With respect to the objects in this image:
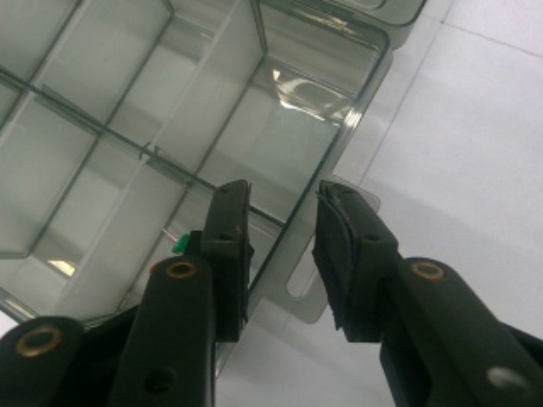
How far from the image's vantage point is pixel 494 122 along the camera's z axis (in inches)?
5.57

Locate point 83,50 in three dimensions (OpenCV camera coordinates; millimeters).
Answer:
(-68, -56, 129)

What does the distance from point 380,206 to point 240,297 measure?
85 millimetres

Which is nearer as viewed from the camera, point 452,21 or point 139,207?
point 139,207

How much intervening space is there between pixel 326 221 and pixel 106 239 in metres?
0.069

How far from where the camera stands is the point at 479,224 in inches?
5.37

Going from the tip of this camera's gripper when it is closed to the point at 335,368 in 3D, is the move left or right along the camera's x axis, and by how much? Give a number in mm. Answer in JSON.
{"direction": "right", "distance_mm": 19}

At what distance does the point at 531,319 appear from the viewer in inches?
5.10

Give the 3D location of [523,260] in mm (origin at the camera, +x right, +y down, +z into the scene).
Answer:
(88, 20, 133)

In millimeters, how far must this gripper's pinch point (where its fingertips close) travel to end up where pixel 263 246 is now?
32

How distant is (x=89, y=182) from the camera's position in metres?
0.155

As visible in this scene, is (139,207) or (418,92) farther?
(418,92)

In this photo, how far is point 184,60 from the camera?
15.9cm

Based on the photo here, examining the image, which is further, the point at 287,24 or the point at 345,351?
the point at 287,24

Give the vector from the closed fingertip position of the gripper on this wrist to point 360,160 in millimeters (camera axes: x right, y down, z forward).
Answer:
(31, -23, 32)

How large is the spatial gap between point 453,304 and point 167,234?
0.112m

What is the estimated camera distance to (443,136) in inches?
5.62

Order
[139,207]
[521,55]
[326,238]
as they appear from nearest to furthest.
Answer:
1. [326,238]
2. [139,207]
3. [521,55]

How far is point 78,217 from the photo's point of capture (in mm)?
153

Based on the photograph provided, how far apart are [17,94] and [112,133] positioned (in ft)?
0.186

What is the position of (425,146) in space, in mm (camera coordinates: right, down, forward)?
(58, -22, 143)

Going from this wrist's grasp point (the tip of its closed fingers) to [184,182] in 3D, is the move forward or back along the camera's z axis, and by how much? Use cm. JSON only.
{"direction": "forward", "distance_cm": 3.1}

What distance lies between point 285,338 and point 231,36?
108mm

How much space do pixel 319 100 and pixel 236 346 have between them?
10.2 cm

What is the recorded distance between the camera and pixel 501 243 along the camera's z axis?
0.441ft

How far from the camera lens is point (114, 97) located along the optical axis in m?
0.156

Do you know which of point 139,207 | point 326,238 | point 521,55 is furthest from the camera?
point 521,55
